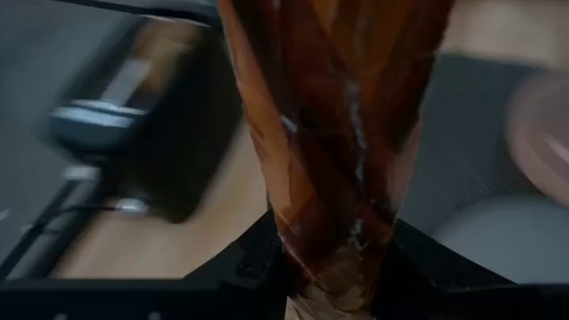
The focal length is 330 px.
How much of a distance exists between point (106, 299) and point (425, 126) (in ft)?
1.52

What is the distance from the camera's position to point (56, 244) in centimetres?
44.0

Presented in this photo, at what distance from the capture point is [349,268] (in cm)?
7.4

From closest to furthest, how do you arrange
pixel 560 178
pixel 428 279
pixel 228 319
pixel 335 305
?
pixel 228 319 < pixel 428 279 < pixel 335 305 < pixel 560 178

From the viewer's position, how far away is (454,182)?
39.1 cm

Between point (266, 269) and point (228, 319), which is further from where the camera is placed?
point (266, 269)

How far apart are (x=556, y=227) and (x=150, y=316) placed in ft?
1.39

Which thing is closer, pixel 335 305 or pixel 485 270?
pixel 485 270

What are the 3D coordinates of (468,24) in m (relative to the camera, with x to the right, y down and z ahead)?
(0.306, -0.226, 0.535)

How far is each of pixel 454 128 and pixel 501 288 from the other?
1.446 feet

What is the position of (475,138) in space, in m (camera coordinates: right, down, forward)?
(0.249, -0.028, 0.418)

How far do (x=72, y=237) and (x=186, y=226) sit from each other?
157 mm

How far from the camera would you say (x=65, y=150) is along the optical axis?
1.060 ft

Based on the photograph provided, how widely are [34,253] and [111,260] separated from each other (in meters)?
0.11

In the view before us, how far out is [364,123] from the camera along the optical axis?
0.176 ft

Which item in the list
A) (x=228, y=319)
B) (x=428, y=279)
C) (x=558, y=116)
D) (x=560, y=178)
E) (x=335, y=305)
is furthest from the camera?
(x=558, y=116)

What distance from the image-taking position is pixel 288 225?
70 millimetres

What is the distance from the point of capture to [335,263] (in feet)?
0.24

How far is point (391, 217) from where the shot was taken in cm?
6.9

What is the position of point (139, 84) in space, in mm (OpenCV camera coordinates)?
(-148, -77, 345)

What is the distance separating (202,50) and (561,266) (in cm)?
44.5

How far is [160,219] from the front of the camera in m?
0.43

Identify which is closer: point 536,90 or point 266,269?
point 266,269
